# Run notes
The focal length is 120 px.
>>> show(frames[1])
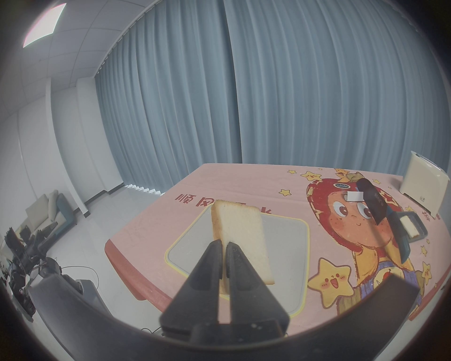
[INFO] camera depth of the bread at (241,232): 10 cm
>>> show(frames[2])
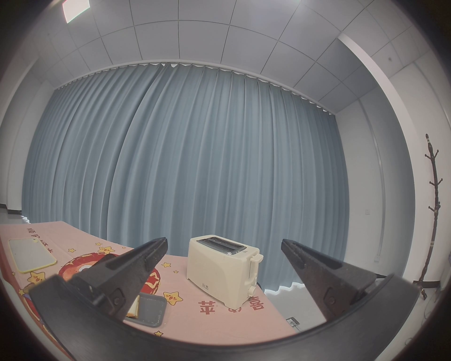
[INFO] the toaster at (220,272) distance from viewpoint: 28 cm
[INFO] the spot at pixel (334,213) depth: 134 cm
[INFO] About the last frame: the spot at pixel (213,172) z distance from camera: 113 cm
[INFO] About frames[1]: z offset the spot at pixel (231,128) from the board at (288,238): 78 cm
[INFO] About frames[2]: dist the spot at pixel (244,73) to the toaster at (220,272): 217 cm
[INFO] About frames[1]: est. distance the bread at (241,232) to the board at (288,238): 17 cm
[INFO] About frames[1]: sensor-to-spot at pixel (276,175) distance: 45 cm
